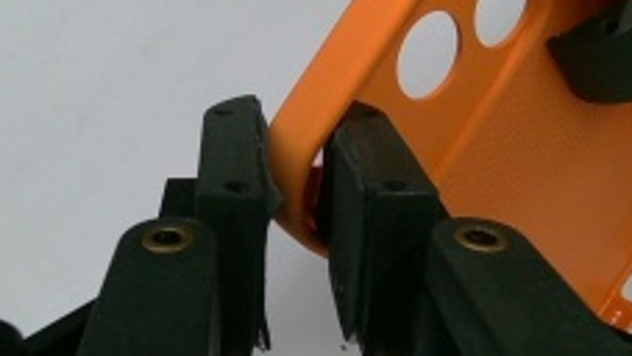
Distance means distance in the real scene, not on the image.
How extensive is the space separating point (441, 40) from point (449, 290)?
262 millimetres

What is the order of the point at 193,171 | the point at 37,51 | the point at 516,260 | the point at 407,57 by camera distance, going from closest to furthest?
1. the point at 516,260
2. the point at 193,171
3. the point at 407,57
4. the point at 37,51

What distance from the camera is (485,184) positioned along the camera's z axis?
13.7cm

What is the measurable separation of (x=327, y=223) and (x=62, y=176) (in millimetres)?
223

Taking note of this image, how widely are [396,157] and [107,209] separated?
216 millimetres

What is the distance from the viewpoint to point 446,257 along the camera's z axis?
0.071 metres

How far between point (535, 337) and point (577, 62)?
0.278 feet

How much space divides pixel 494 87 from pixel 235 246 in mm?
69

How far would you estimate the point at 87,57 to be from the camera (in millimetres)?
329

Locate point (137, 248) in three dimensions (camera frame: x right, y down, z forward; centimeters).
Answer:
(-2.1, 0.8, 7.1)

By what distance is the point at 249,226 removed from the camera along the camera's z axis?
79 mm

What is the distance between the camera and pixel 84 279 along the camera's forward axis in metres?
0.255

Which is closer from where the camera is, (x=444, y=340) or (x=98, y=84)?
(x=444, y=340)

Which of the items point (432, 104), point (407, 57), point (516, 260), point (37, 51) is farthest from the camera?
point (37, 51)

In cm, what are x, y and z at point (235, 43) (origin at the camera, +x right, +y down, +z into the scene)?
(-4.4, -7.4, 32.4)

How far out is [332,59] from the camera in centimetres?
9.9

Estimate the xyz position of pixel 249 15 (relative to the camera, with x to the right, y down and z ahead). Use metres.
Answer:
(-0.038, -0.092, 0.335)

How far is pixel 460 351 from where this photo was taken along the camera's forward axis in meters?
0.071

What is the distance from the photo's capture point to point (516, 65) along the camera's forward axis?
122 mm

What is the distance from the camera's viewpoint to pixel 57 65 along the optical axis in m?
0.328

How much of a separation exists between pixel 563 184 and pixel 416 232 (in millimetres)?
88

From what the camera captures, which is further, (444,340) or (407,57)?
(407,57)

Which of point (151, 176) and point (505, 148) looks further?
point (151, 176)
